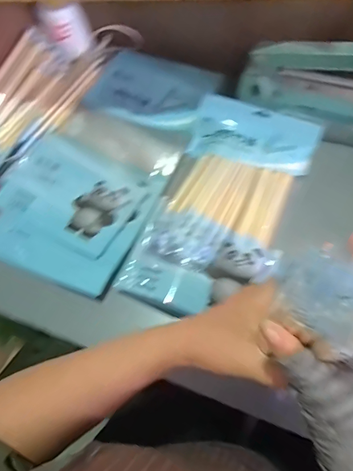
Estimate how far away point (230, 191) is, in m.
0.480
